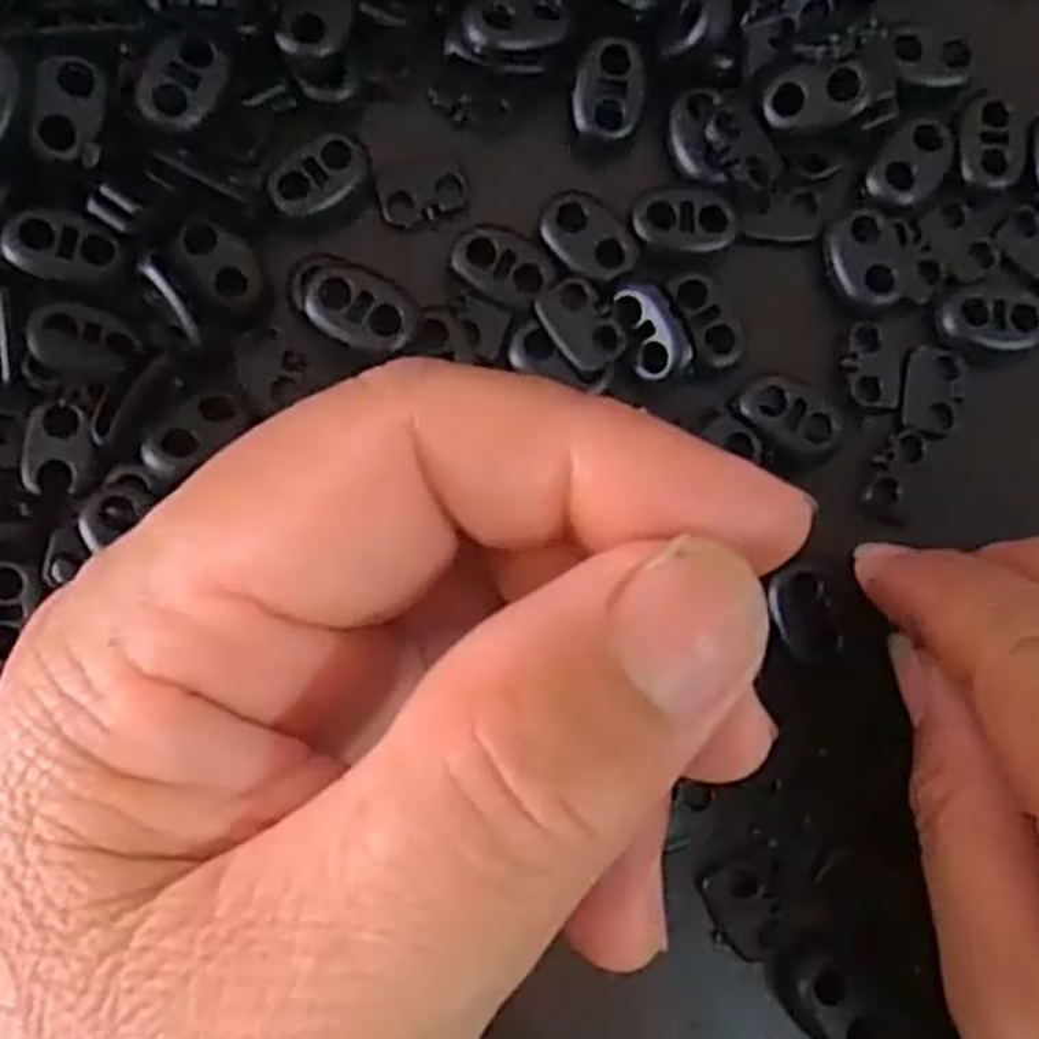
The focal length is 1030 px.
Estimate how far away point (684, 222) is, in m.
0.198
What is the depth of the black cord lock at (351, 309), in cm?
18.9
